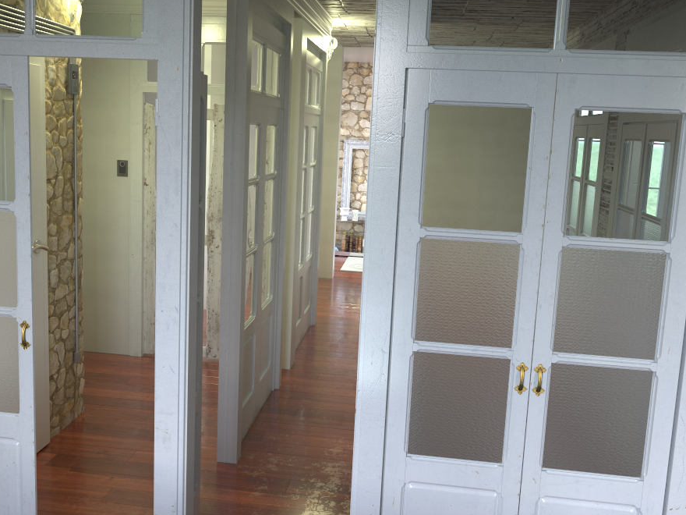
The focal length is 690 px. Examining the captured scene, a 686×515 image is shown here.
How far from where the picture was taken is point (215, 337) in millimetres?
5737

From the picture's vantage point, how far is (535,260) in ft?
8.17

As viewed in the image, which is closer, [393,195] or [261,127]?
[393,195]

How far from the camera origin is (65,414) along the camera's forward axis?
442 centimetres

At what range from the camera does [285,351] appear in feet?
18.6

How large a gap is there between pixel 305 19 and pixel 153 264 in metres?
2.33

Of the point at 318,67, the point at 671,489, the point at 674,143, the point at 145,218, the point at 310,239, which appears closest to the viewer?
the point at 674,143

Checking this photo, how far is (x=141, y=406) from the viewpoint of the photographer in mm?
4809

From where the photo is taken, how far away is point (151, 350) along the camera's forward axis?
19.1 feet

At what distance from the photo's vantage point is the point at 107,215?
5.63m

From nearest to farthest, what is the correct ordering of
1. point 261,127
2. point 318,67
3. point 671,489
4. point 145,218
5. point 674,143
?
point 674,143
point 671,489
point 261,127
point 145,218
point 318,67

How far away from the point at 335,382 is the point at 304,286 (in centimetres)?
123

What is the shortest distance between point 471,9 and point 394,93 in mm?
388

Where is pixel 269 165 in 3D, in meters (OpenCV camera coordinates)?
(-0.58, -0.73, 5.38)

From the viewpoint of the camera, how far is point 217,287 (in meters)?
5.66

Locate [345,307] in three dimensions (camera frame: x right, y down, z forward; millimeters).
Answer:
(30, 557, 7703)

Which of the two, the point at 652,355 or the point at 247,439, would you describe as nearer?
the point at 652,355

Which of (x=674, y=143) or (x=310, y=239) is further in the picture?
(x=310, y=239)

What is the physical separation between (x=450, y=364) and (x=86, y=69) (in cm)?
419

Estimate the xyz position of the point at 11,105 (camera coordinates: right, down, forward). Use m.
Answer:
(-1.29, -0.59, 2.63)

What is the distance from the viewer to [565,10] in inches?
91.7

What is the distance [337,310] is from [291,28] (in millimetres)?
3545

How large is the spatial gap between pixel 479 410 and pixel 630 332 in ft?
2.02
